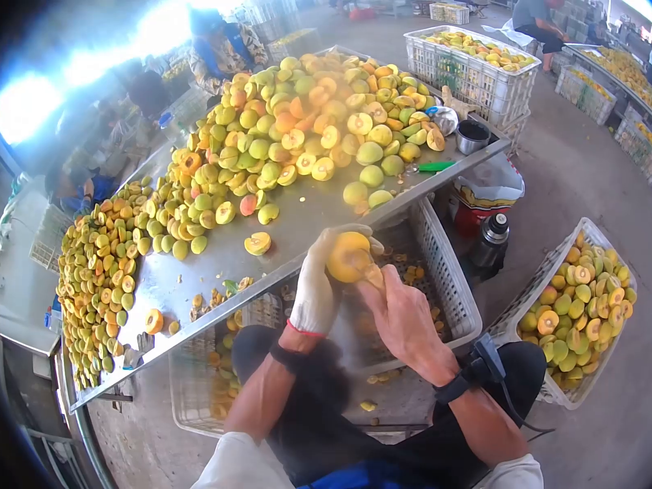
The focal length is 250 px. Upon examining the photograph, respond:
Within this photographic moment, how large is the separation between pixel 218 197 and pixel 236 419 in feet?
2.00

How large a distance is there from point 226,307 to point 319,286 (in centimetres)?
30.8

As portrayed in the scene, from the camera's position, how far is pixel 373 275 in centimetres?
29.9

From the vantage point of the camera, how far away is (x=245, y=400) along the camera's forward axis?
0.31m

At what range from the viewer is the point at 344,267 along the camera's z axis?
311mm

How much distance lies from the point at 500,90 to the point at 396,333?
0.92m

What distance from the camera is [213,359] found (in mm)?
905

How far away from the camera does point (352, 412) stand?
71.5 centimetres

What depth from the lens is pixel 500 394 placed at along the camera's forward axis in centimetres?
22.5

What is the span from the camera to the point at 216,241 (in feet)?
2.21

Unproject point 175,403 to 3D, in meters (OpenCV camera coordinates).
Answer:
(-0.550, 0.546, 0.631)

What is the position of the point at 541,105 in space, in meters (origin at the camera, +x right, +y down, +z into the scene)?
(1.539, -1.050, 1.104)

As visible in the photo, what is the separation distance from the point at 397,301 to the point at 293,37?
3609mm

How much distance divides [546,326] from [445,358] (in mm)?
450

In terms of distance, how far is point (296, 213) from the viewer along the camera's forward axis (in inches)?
24.74

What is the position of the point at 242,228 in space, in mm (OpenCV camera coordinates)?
(-235, -46, 672)

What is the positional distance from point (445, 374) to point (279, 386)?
22.4 cm

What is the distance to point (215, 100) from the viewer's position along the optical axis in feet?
3.77
